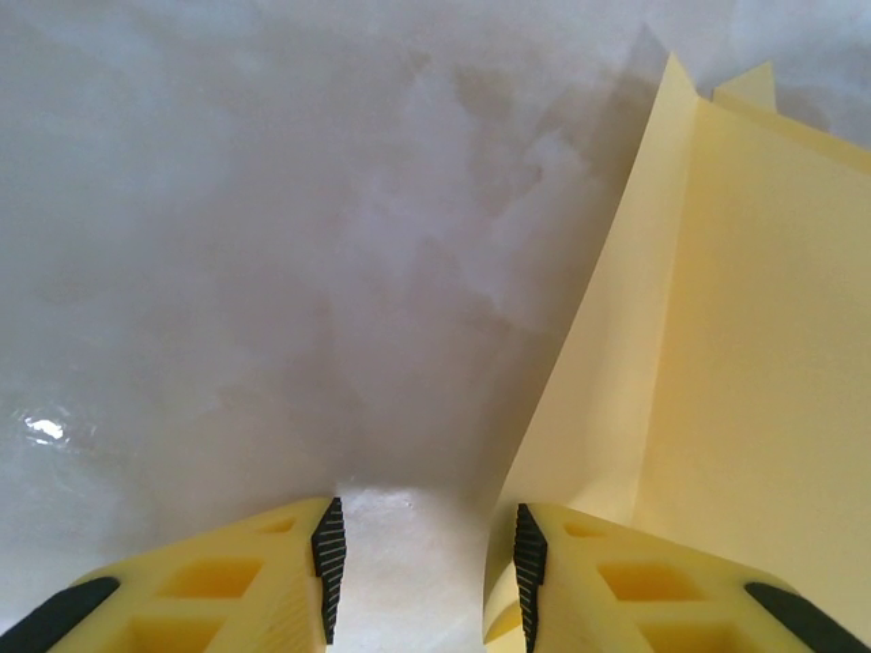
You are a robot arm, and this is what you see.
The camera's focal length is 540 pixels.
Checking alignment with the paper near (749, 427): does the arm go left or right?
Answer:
Right.
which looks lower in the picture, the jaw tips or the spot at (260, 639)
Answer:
The spot at (260, 639).
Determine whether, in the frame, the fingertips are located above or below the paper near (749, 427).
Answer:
Below.
